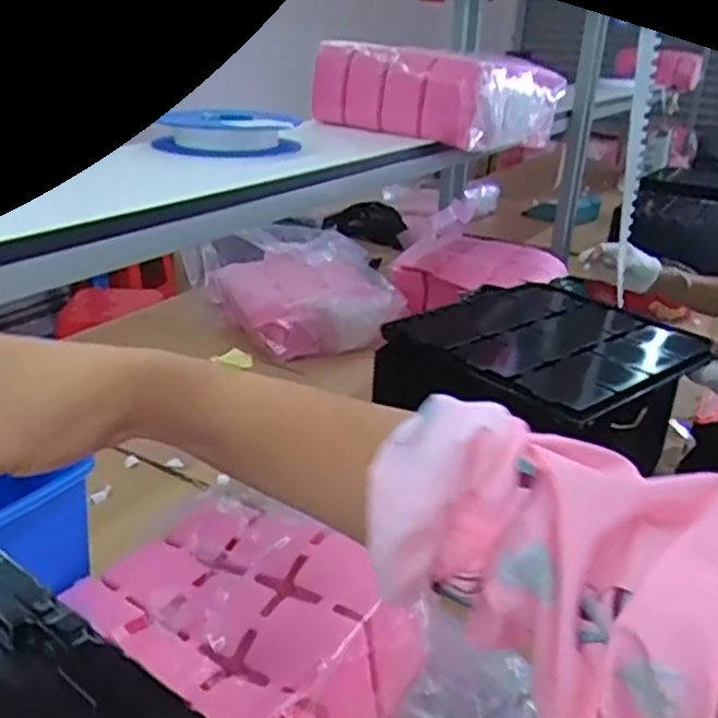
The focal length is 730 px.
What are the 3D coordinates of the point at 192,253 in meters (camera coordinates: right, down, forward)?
(-0.363, -0.230, 1.586)

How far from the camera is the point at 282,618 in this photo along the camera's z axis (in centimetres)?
65.3

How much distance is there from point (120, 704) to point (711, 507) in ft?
0.778

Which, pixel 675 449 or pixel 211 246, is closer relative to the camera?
pixel 675 449

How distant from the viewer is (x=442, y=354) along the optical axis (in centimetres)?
94.5

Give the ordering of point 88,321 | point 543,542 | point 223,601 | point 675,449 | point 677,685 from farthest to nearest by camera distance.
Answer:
point 88,321, point 675,449, point 223,601, point 543,542, point 677,685

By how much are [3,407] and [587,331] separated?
1.104 meters

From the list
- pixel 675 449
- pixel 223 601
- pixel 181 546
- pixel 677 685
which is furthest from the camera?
pixel 675 449

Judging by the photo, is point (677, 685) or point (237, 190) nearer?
point (677, 685)

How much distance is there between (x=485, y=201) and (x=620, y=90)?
38.82 inches

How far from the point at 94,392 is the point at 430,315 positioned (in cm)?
84.0

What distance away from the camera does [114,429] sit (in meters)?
0.286

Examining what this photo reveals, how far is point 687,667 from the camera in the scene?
8.76 inches

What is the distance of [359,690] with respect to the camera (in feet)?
2.072

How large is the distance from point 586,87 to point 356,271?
0.688 metres

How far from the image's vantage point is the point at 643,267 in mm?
1242

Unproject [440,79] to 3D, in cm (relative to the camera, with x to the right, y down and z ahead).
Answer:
(12.4, -42.7, 110.8)

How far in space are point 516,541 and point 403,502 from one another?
46 millimetres

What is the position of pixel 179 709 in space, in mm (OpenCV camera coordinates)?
(-68, 134, 276)

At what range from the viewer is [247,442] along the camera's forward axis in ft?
0.974

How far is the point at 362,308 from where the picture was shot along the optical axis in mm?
1505

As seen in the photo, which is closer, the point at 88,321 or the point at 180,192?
the point at 180,192

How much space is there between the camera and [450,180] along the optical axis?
1959 mm
